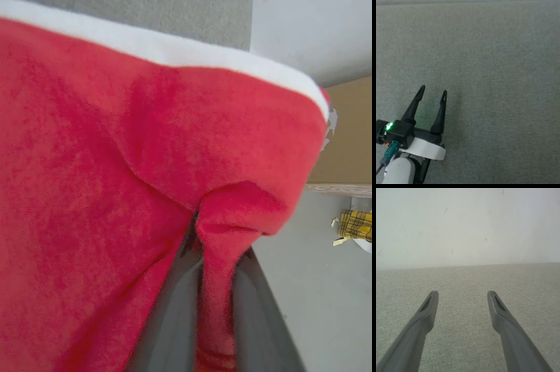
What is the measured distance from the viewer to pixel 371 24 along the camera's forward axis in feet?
1.38

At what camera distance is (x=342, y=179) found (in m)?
0.52

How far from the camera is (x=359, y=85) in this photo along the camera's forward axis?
531mm

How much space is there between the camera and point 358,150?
50.7 centimetres

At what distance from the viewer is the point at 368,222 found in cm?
94.7
